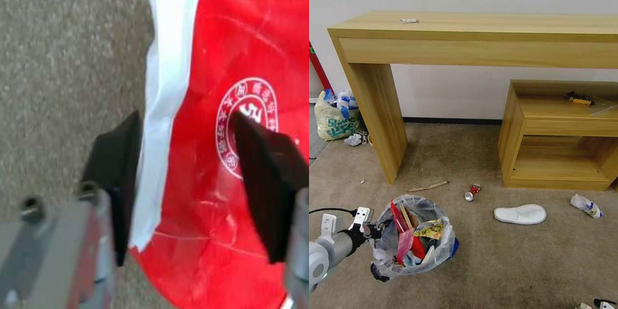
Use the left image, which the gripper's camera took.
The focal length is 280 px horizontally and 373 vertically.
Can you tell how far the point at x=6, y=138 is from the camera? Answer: 19.5 centimeters.
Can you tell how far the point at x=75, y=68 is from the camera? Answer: 18.5 centimeters.
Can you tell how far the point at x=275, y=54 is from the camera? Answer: 12.8 centimeters.
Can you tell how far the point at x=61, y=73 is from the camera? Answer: 18.7 centimeters.
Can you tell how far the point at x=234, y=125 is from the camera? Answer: 12.6 centimeters.
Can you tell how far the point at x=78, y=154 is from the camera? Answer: 19.2 centimeters.
